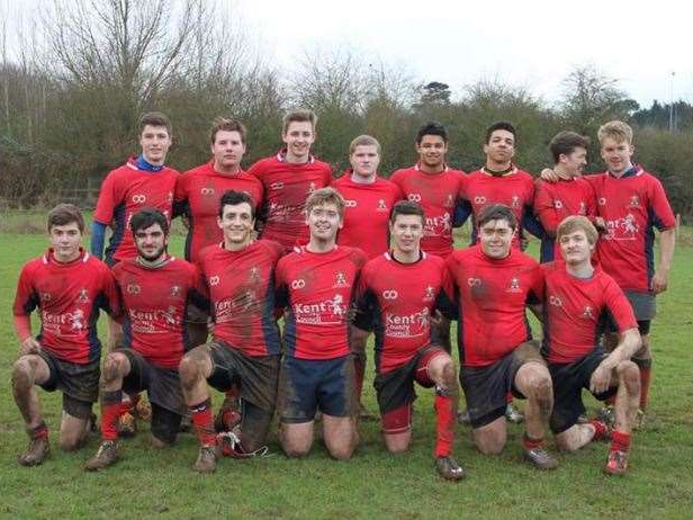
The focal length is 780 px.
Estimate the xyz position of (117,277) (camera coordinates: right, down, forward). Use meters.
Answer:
(-1.57, 0.12, 5.34)

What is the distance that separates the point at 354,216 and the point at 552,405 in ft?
6.50

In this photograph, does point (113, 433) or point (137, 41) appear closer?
point (113, 433)

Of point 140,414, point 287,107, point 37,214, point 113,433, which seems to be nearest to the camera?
point 113,433

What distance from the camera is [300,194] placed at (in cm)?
611

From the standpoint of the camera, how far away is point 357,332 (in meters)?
5.72

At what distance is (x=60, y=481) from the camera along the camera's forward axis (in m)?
4.51

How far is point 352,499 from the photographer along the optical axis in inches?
168

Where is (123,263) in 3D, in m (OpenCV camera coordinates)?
(-1.54, 0.03, 5.37)

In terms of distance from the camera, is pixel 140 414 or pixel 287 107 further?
pixel 287 107

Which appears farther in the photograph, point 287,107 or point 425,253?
point 287,107

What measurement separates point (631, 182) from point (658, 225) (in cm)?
39

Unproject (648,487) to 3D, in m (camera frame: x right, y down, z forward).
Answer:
(1.73, 1.31, 4.49)

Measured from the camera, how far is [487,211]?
5.19m

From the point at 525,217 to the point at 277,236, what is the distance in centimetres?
195

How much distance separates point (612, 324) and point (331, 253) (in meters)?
1.91

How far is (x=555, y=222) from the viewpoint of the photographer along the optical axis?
232 inches

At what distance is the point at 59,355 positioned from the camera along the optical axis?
5192 mm

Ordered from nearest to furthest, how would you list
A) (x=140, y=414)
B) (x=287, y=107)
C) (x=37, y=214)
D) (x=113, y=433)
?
(x=113, y=433) < (x=140, y=414) < (x=37, y=214) < (x=287, y=107)

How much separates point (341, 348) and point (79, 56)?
97.0 ft

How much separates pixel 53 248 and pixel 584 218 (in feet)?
11.6

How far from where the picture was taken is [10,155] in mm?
28191

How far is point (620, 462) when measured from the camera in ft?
15.5
